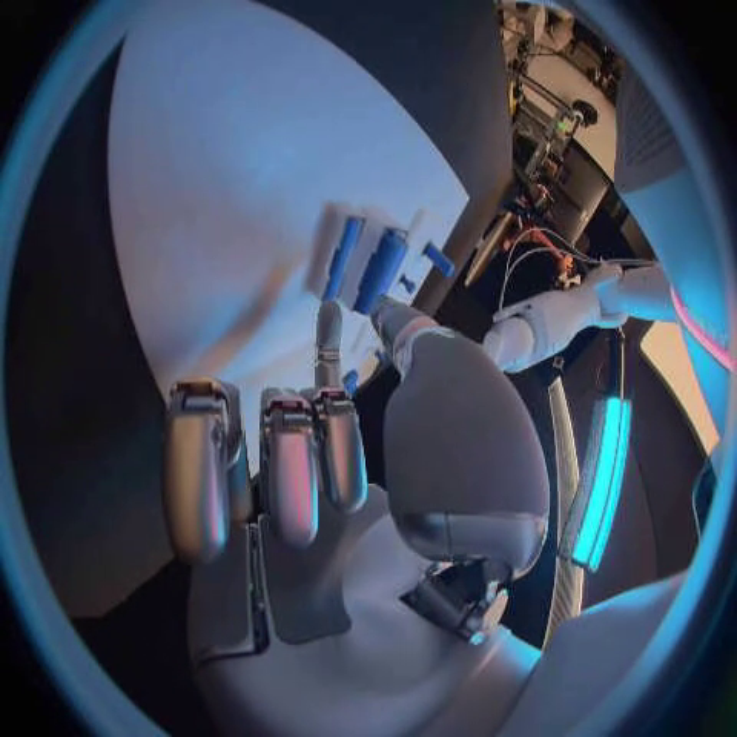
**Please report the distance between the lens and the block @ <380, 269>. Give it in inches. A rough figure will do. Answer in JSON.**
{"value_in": 6}

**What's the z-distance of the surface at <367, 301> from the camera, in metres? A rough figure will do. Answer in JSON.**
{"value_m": 0.17}

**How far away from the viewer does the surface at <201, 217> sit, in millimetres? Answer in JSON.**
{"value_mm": 60}

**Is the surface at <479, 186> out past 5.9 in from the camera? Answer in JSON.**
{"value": true}

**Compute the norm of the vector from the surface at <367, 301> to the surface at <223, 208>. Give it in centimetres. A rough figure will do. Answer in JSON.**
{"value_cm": 12}

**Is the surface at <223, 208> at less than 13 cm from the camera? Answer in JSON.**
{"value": true}

